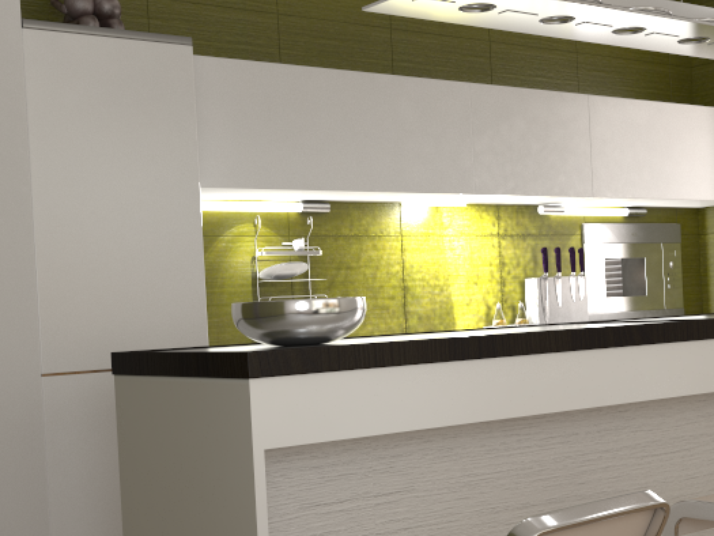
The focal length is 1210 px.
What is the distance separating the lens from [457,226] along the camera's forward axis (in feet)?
16.5

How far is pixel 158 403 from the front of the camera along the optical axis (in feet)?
8.91

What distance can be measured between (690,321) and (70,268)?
5.85 feet

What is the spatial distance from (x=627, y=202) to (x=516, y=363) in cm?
275

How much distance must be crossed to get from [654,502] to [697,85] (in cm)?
420

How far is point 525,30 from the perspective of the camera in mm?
3489

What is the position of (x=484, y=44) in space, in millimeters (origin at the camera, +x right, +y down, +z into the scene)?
(547, -952, 5170)

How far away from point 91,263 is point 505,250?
209 centimetres

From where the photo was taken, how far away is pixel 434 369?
8.63 ft

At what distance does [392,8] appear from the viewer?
319cm

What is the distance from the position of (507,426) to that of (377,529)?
46 centimetres

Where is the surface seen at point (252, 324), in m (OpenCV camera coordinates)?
(-0.23, 0.13, 2.73)

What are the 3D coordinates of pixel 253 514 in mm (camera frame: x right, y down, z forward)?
(-203, 486, 2374)

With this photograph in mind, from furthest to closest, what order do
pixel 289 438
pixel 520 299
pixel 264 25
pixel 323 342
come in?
1. pixel 520 299
2. pixel 264 25
3. pixel 323 342
4. pixel 289 438

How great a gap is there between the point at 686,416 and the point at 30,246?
1.94 meters

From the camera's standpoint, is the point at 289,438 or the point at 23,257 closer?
the point at 289,438

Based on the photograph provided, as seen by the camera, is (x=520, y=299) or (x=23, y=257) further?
(x=520, y=299)

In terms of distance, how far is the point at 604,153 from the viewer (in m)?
5.07

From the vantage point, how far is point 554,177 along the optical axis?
490 centimetres

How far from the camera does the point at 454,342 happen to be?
2662 mm

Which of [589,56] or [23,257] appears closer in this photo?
[23,257]

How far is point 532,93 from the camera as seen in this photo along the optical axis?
4856 millimetres

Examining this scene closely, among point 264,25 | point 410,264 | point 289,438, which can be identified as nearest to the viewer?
point 289,438
